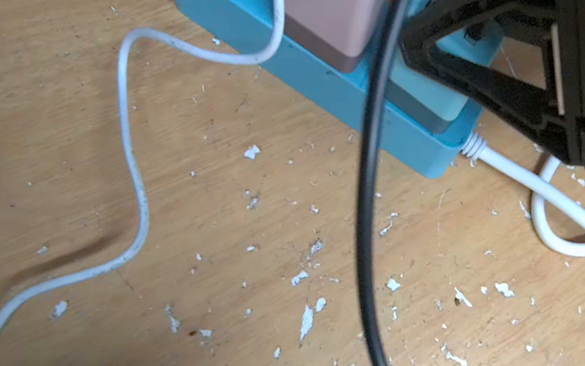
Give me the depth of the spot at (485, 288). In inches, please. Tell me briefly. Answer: About 8.4 inches from the camera.
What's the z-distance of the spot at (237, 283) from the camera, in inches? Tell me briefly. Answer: Approximately 8.2 inches.
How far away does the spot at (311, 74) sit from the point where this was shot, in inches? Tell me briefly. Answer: It's 9.0 inches away.
